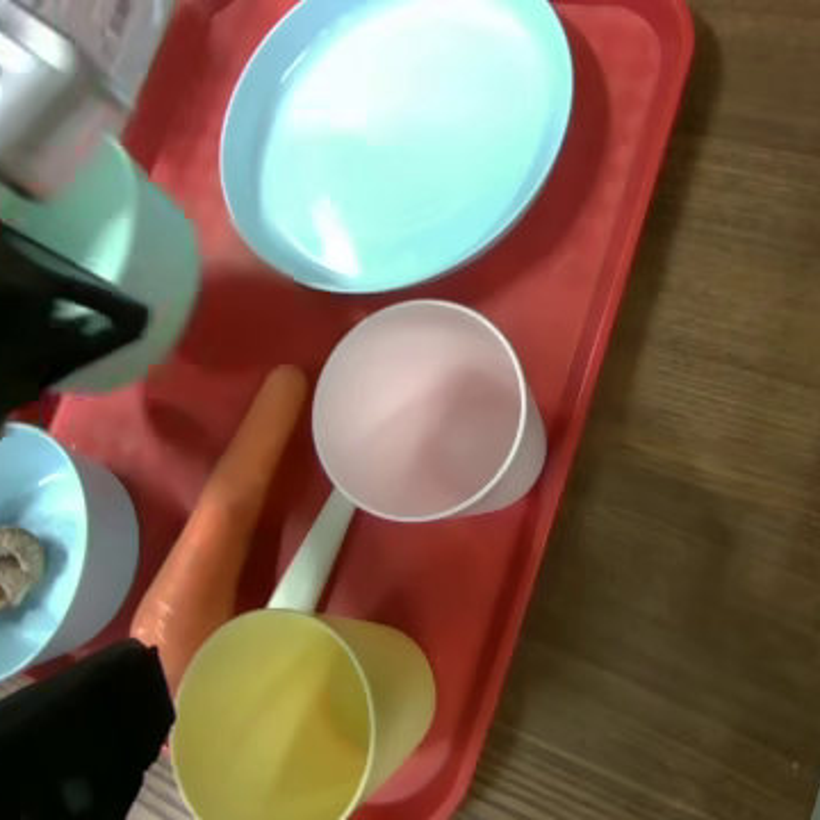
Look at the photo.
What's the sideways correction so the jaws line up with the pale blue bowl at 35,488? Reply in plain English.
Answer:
To line the gripper up with the pale blue bowl at 35,488, it needs to move 24.8 cm left.
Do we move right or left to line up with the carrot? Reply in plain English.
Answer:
Relative to the gripper, the carrot is on the left.
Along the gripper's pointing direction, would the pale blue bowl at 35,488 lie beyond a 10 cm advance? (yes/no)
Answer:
yes
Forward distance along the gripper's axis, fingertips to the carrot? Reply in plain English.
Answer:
The along-axis distance from the fingertips to the carrot works out to 18.1 cm.
